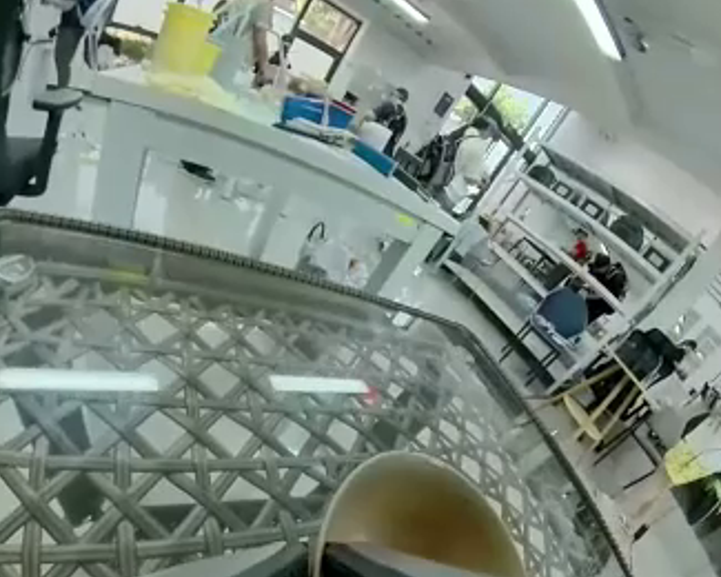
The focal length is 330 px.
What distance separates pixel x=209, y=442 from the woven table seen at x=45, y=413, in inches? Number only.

3.6

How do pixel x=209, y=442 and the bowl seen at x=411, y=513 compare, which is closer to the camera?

bowl seen at x=411, y=513

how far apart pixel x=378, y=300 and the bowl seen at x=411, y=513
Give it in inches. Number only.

11.8

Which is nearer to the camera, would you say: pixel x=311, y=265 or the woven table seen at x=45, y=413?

woven table seen at x=45, y=413

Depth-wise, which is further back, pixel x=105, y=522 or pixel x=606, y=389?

pixel x=606, y=389

